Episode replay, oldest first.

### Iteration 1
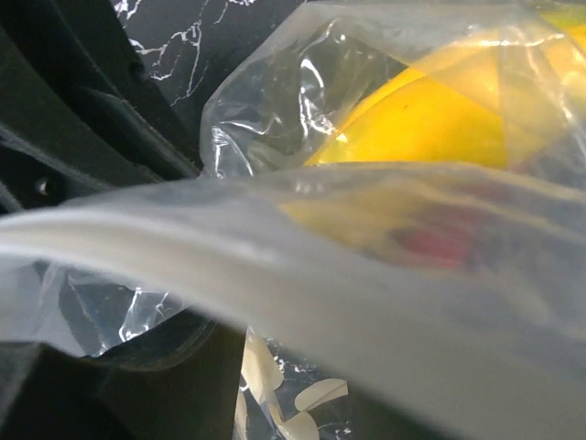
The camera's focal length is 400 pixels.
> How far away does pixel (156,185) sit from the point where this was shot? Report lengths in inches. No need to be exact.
5 inches
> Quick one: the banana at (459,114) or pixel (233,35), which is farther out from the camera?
pixel (233,35)

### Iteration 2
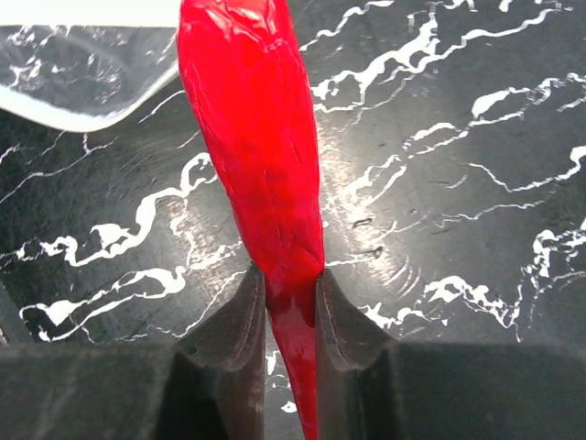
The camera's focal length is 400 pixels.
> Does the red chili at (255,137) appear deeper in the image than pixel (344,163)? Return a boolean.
false
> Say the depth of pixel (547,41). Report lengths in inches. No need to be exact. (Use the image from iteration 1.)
5 inches
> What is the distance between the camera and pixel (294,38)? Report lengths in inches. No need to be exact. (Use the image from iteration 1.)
7 inches
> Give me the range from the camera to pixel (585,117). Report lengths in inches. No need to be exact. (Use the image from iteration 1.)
5 inches
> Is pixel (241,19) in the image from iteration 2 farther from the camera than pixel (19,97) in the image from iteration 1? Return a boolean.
false
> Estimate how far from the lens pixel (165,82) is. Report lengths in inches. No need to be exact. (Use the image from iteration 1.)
10 inches
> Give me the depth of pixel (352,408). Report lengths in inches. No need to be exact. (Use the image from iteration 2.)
2 inches
